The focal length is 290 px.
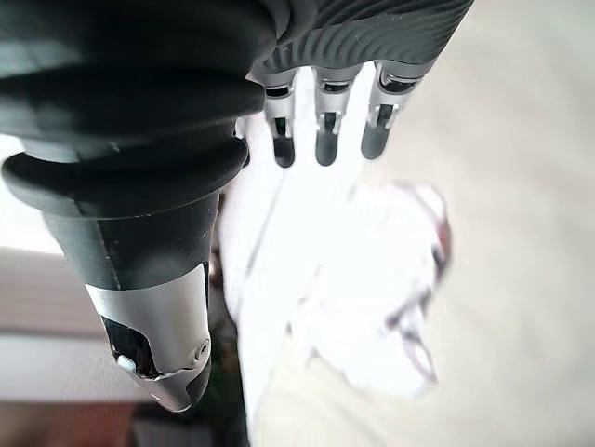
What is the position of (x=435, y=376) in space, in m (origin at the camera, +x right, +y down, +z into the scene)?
(0.204, 0.186, 0.397)

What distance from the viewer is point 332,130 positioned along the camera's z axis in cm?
16.2

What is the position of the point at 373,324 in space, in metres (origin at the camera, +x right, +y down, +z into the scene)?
(0.138, 0.134, 0.455)

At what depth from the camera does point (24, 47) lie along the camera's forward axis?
0.04m

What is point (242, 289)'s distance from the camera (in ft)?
3.34

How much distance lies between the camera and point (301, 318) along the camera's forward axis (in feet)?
2.09

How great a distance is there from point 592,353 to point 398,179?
31.0 cm

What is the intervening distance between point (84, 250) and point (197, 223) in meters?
0.02

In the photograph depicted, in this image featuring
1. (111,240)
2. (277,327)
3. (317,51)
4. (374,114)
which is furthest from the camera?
(277,327)

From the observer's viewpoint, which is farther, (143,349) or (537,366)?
(537,366)

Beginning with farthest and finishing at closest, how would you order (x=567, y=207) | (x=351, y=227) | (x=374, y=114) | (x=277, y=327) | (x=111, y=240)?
(x=277, y=327), (x=351, y=227), (x=567, y=207), (x=374, y=114), (x=111, y=240)

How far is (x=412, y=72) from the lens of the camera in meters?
0.10

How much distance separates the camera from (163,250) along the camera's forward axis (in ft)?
0.22

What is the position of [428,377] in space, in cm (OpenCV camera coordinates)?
(19.8, 19.1, 40.5)

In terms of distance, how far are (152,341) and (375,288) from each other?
1.368 ft

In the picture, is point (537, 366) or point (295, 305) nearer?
point (537, 366)

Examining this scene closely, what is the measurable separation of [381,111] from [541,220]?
294 millimetres

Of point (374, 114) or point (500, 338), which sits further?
point (500, 338)

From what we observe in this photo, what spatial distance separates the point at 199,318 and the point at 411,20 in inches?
3.92

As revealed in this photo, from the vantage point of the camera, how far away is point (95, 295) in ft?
0.25

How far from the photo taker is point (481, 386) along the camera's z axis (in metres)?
0.36

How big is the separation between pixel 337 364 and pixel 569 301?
0.35 m

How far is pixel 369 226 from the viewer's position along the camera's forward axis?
492 mm
